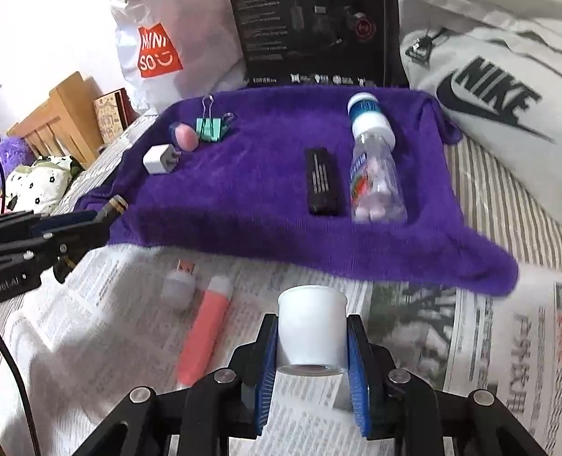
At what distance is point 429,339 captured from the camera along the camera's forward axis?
0.140 m

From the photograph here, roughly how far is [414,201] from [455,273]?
0.240ft

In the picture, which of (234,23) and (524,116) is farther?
(234,23)

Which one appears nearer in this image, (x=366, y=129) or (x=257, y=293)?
(x=257, y=293)

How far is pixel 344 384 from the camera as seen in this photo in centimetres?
13.7

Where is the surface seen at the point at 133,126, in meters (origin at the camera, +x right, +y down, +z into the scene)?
(-0.278, -0.193, 0.451)

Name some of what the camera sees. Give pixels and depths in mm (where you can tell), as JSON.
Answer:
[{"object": "newspaper", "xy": [512, 352], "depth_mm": 115}, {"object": "small white USB plug", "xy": [179, 288], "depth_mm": 172}, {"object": "wooden shelf", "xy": [60, 124]}, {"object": "white cap-like cylinder", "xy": [312, 329], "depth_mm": 97}, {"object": "pink marker", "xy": [206, 334], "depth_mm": 162}]

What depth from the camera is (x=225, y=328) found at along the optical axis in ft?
0.571

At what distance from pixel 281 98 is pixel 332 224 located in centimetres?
22.0

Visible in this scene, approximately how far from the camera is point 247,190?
0.811ft

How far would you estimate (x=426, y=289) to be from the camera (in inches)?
6.27

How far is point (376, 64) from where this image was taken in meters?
0.310

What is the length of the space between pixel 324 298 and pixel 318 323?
1.0 cm

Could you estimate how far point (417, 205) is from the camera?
19.9 cm

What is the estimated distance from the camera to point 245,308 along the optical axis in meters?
0.180

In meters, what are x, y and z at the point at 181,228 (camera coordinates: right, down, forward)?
(-0.076, 0.000, 0.206)

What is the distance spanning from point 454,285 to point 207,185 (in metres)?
0.228

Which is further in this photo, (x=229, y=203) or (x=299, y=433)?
(x=229, y=203)
